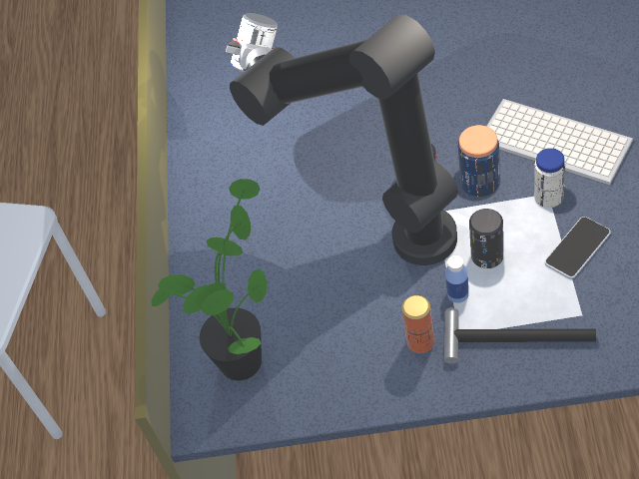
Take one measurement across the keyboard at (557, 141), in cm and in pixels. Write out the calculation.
Real size ≈ 29.8 cm
Edges: (489, 121), (621, 161)
Size in the image = sqrt((621 - 489)^2 + (161 - 121)^2) = 138 px
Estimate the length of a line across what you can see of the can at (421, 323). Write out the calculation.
Real size ≈ 5.0 cm
Edges: (405, 325), (432, 322)
Size in the image = sqrt((432 - 405)^2 + (325 - 322)^2) = 27 px
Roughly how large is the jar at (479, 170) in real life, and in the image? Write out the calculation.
Real size ≈ 15.3 cm
Edges: (479, 126), (479, 196)
Size in the image = 196 - 126 = 70 px
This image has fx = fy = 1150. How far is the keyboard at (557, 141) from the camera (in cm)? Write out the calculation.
Distance = focal length * real size / size in the image = 1150 * 29.8 / 138 = 248.3 cm
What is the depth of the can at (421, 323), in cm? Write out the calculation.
Distance = focal length * real size / size in the image = 1150 * 5.0 / 27 = 213.0 cm
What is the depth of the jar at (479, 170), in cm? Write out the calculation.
Distance = focal length * real size / size in the image = 1150 * 15.3 / 70 = 251.4 cm
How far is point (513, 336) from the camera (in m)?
2.201
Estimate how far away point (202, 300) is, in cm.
201.4
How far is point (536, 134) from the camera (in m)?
2.492
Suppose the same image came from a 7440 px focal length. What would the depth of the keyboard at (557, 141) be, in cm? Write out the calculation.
Distance = focal length * real size / size in the image = 7440 * 29.8 / 138 = 1606.6 cm
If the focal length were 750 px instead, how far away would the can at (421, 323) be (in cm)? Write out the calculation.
Distance = focal length * real size / size in the image = 750 * 5.0 / 27 = 138.9 cm
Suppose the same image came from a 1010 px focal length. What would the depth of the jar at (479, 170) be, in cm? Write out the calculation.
Distance = focal length * real size / size in the image = 1010 * 15.3 / 70 = 220.8 cm
